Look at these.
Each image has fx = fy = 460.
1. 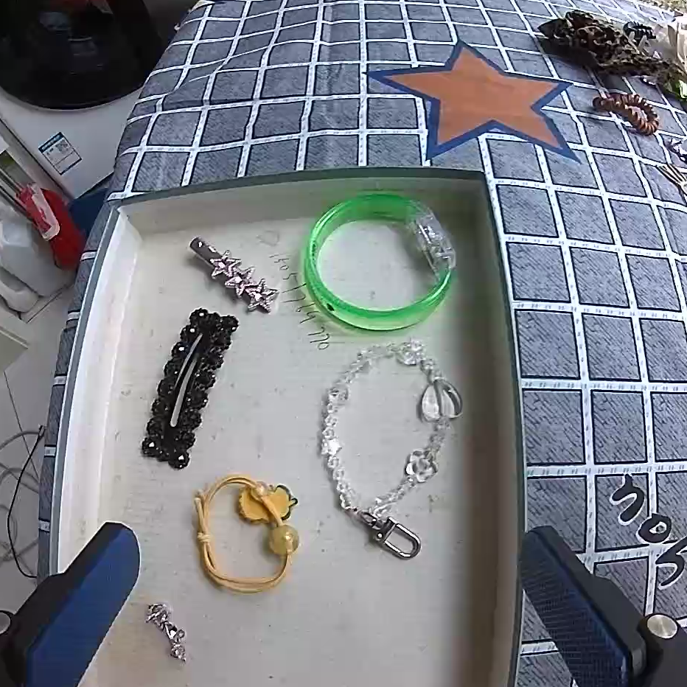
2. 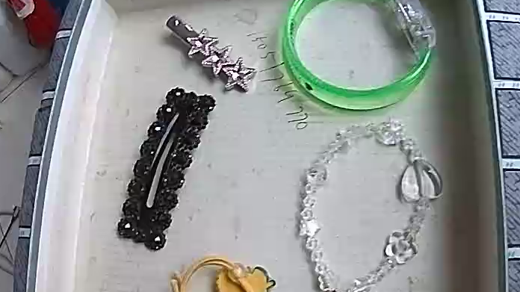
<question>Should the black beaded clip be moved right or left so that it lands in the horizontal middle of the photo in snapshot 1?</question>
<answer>right</answer>
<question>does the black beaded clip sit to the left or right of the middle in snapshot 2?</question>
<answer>left</answer>
